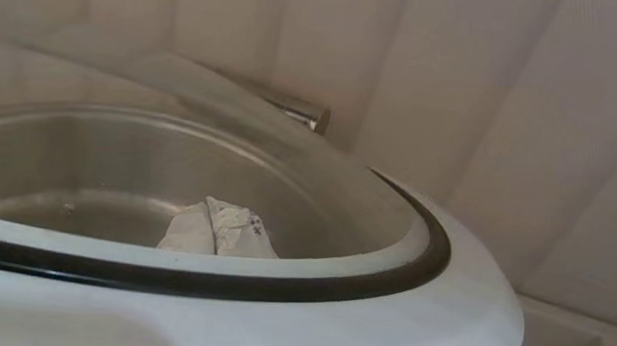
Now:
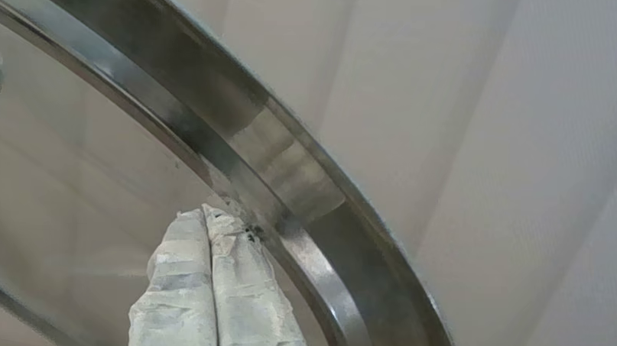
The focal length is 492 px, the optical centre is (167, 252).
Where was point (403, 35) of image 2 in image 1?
out of view
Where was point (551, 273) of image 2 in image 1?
out of view
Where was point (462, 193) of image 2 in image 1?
out of view
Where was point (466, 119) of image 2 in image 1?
out of view
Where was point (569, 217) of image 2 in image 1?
out of view
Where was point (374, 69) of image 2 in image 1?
out of view
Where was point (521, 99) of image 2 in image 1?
out of view
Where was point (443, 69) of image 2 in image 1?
out of view
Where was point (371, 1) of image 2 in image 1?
out of view
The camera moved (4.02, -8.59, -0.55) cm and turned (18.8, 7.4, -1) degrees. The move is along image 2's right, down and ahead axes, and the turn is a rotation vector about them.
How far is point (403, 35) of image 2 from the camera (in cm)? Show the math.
Match in image 1: out of view, so can't triangulate
Estimated depth ≈ 27.2 cm
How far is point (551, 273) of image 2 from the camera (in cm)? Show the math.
Match in image 1: out of view, so can't triangulate
Estimated depth ≈ 28.4 cm
